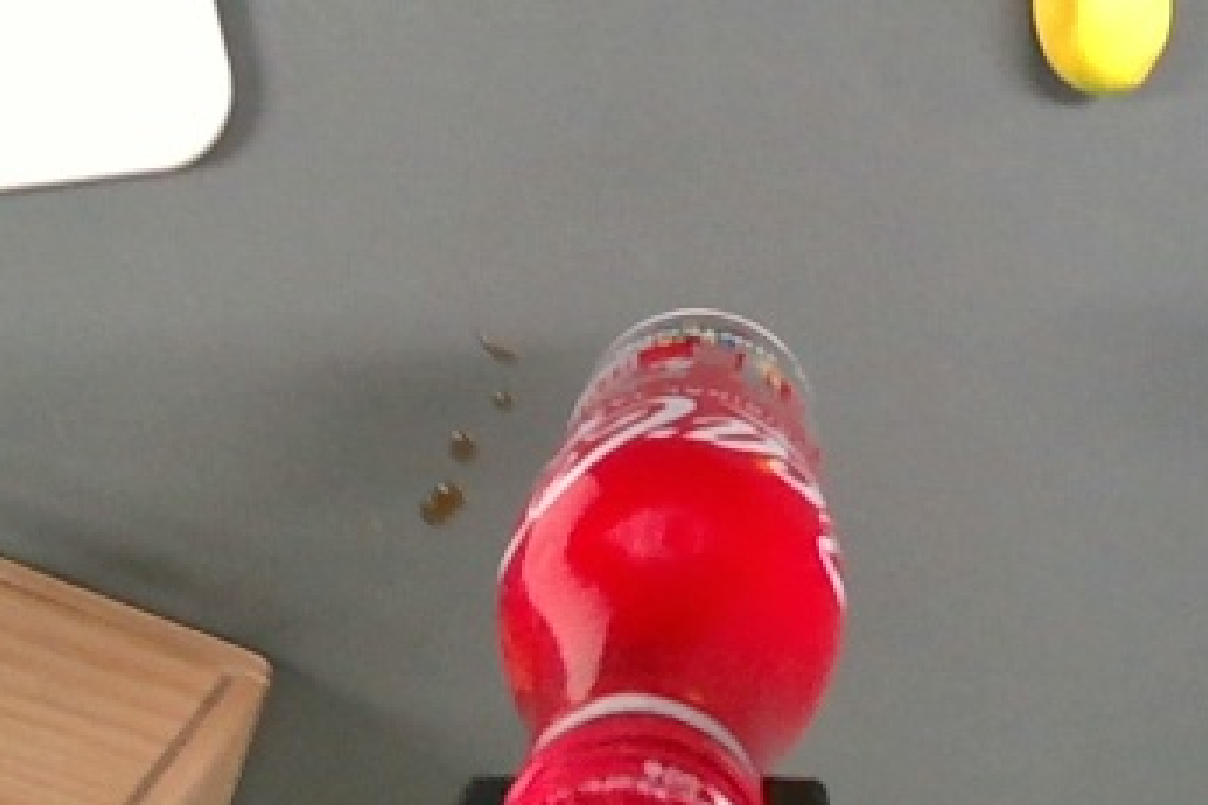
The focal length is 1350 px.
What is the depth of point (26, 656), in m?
0.529
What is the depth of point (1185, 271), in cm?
53.2
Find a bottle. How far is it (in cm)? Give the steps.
Pixel: (674, 558)
Endpoints: (506, 671), (824, 682)
Span in pixels = √((824 − 506)² + (682 − 671)²) = 318 px
Real span ≈ 4.3 cm
Distance from the camera = focal length × real span ÷ span in pixels = 1350 × 4.3 ÷ 318 = 18.3 cm
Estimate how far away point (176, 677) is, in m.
0.557
